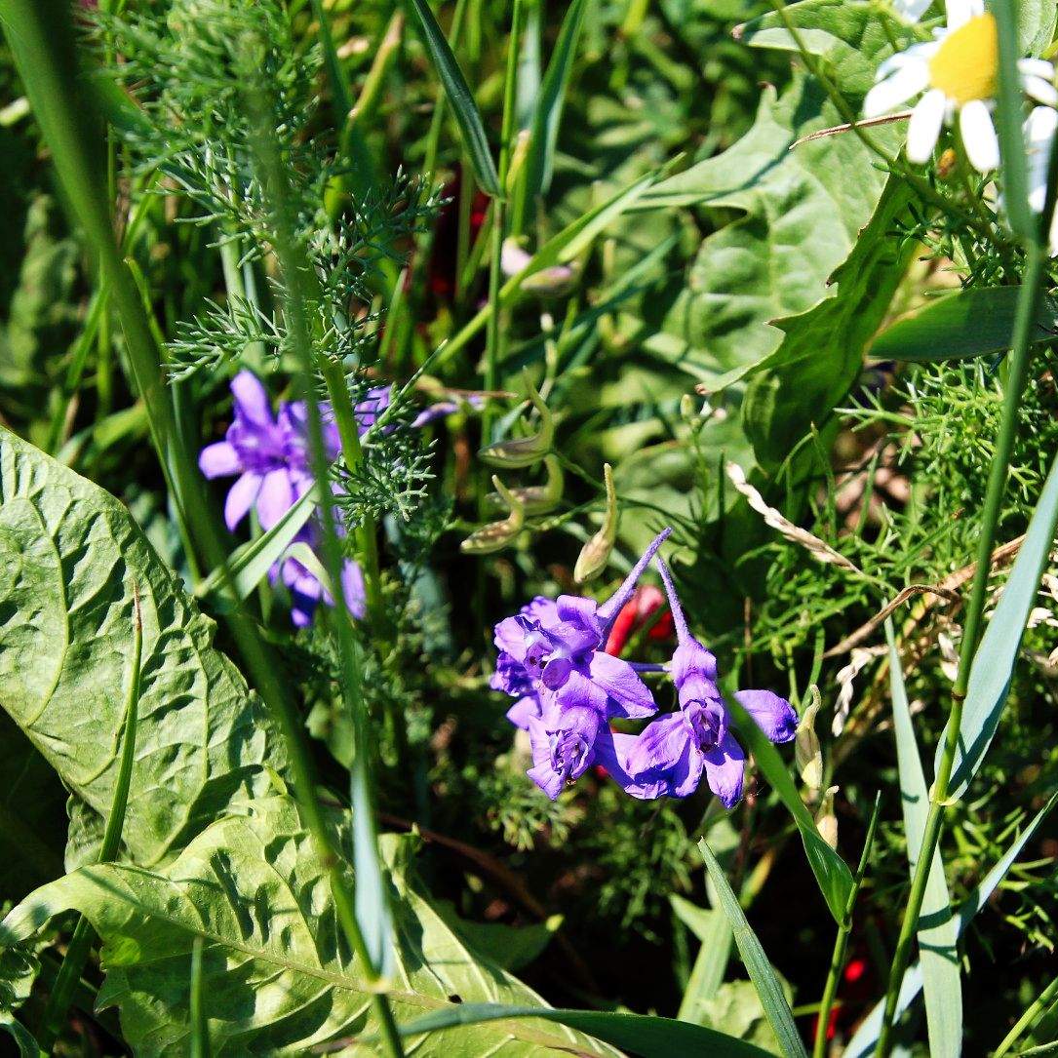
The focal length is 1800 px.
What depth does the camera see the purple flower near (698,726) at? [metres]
0.22 m.

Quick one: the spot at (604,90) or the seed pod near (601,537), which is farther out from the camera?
That's the spot at (604,90).

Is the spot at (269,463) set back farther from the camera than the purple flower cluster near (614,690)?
yes

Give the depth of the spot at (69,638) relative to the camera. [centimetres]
It's about 24 cm away.

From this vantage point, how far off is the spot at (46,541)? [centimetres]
24 cm from the camera.

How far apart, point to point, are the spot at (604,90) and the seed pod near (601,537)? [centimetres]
Roughly 13 cm in a straight line.

